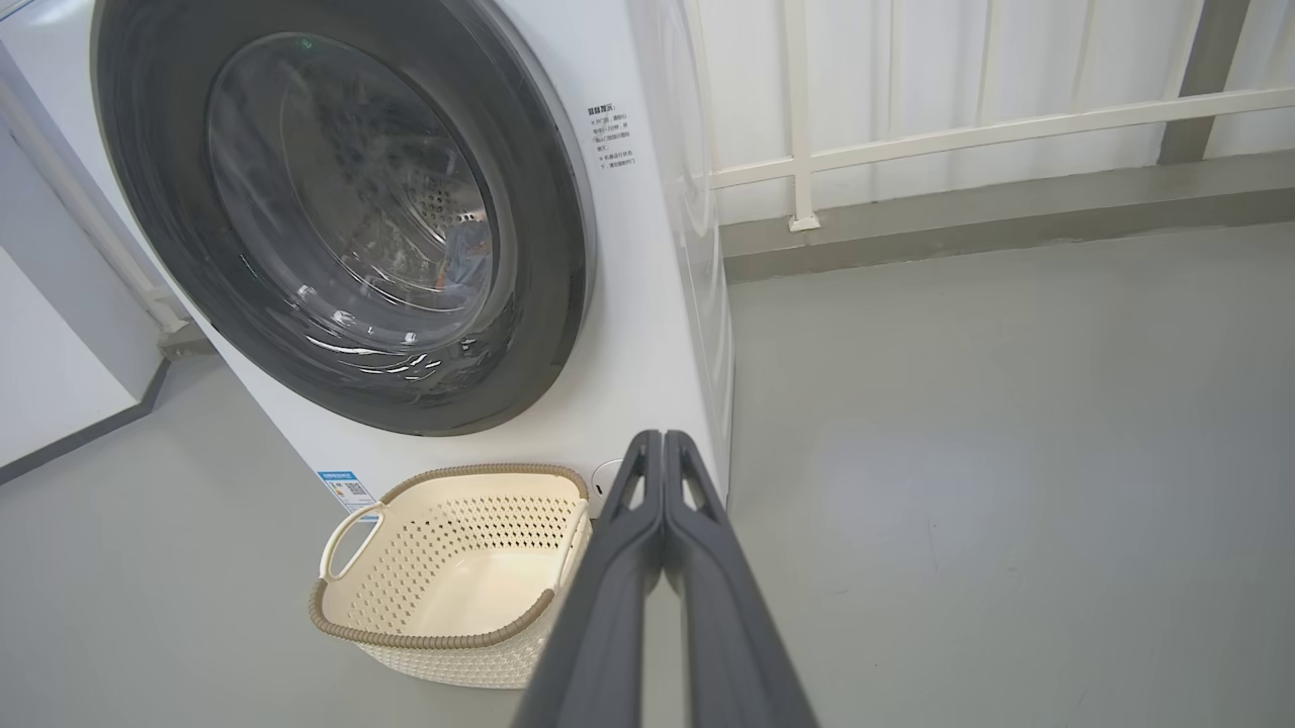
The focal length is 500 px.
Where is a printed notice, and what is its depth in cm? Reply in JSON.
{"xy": [609, 122], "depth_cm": 37.6}
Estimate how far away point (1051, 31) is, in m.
0.982
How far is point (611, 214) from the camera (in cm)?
41.7
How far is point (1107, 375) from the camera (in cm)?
68.4
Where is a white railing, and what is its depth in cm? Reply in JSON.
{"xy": [915, 145], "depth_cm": 111.6}
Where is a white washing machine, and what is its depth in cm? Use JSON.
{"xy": [375, 239], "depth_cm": 56.5}
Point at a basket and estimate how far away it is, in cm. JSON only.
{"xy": [442, 598], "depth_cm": 62.9}
